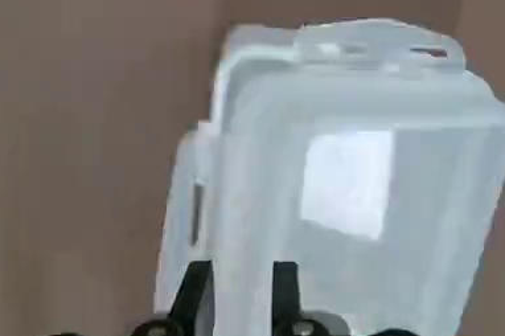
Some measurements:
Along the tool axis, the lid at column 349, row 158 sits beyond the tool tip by 0.22 metres.
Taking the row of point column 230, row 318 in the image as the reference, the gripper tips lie above it.
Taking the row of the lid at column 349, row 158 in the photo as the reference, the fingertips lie below it.
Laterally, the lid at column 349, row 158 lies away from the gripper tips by 0.06 metres right.
